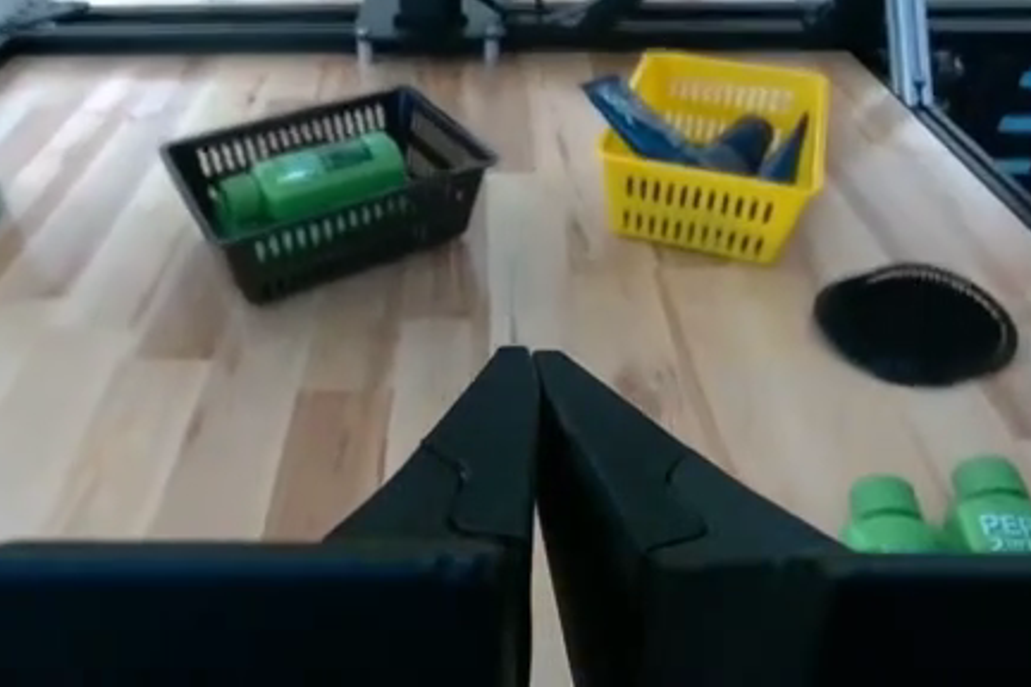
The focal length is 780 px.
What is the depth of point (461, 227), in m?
0.431
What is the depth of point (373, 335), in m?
0.379
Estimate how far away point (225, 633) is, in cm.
3.5
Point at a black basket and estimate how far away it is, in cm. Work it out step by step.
Position in the image: (411, 223)
Edge pixels: (199, 228), (484, 149)
Size in the image = √((484 − 199)² + (228 − 149)²) = 296 px
Real size ≈ 15.7 cm
Depth = focal length × real size ÷ size in the image = 780 × 15.7 ÷ 296 = 41.4 cm
